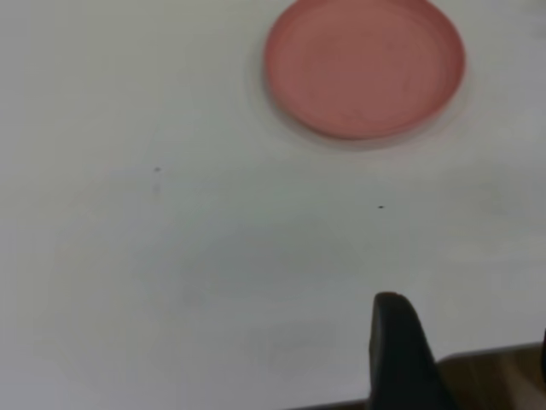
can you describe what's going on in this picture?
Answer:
a round, reddish-pink plate sits near the top of a pale tabletop that has a few small dark specks on it. a dark gripper finger pokes in from the bottom, and there's a brown area past the table's edge at the lower right. the rest of the surface is mostly empty.
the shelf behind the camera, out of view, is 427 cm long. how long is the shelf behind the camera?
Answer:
427 cm
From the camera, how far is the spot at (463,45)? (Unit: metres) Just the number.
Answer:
0.551
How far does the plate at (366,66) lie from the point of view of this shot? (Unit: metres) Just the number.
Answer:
0.540
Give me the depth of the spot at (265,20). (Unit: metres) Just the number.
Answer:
0.576
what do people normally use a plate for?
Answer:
serving or holding food
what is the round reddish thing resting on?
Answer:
it's resting on a pale, whitish surface.
